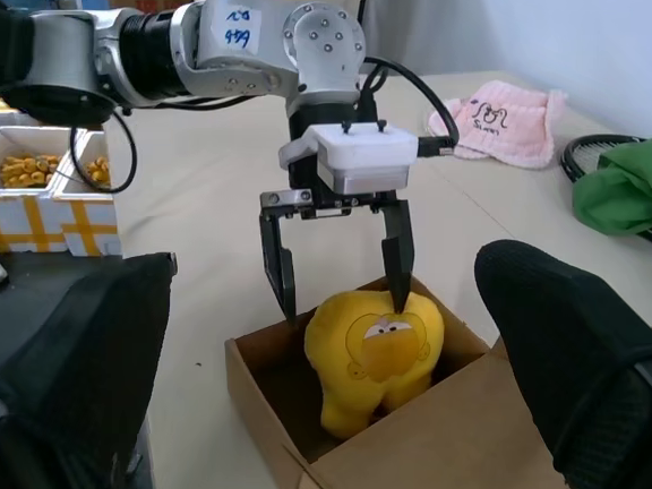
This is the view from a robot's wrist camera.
<question>How far back from the lens is the point at (40, 52)?</question>
<answer>28.0 cm.</answer>
<question>How far does the point at (257, 445) sit from the point at (308, 66)?</question>
<answer>23.9 cm.</answer>
<question>The point at (320, 160) or the point at (308, 66): which one is farther away from the camera?</question>
<answer>The point at (308, 66).</answer>
<question>How far off is the point at (412, 315) from whoever took this picture?</question>
<answer>29.0 cm.</answer>
<question>Could you estimate how far the point at (257, 445) is from the camera?</question>
<answer>28.1 cm.</answer>
<question>Checking: how far is the point at (567, 351) from my camera right now?</question>
<answer>7.0 cm.</answer>
<question>How far into the scene is the point at (307, 152), counting from the camera?</question>
<answer>25.6 cm.</answer>
